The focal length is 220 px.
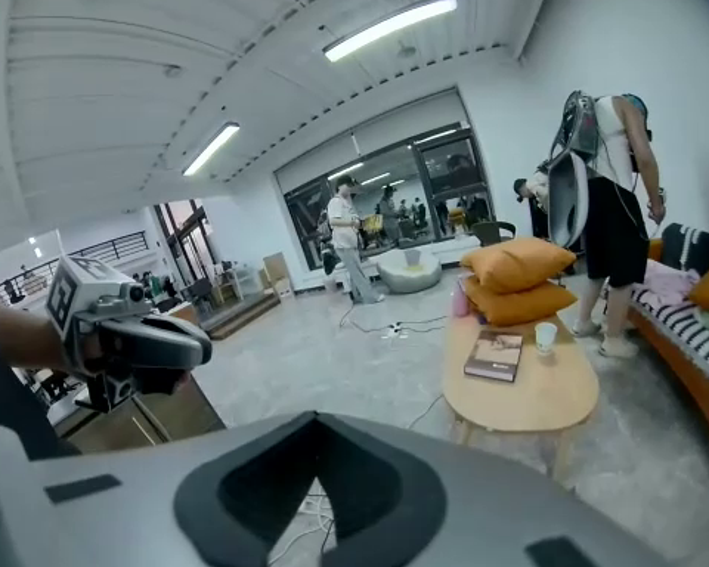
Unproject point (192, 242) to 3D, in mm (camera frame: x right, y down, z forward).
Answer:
(-3886, -1094, 4587)

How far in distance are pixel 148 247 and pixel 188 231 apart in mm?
1145

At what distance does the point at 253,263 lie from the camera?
4.633m

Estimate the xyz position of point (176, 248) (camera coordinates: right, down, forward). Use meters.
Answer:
(-4.322, -0.976, 4.471)

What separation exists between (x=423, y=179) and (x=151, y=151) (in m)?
3.864

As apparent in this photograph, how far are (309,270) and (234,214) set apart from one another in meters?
2.133

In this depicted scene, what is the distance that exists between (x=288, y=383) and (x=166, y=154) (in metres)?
3.322

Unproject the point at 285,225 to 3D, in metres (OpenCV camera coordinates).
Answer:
(-1.315, -1.161, 4.179)

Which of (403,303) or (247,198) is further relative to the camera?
(247,198)

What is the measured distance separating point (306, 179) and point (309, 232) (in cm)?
101.4

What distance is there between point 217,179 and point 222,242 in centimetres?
150.3

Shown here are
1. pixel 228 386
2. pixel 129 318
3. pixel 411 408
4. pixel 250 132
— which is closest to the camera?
pixel 129 318

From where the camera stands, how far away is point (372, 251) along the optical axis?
13.249 ft

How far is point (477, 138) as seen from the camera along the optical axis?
2.762 meters

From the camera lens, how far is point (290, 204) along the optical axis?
4229 millimetres

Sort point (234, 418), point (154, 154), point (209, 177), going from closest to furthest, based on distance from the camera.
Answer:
point (234, 418) → point (154, 154) → point (209, 177)

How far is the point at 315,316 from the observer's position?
118.14 inches

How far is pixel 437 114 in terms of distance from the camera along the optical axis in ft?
9.728

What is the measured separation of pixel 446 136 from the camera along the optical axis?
3.061m

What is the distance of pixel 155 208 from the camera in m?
4.262

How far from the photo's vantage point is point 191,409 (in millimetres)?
901

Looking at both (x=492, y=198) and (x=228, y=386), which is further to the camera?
(x=492, y=198)

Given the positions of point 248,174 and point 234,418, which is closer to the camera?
point 234,418
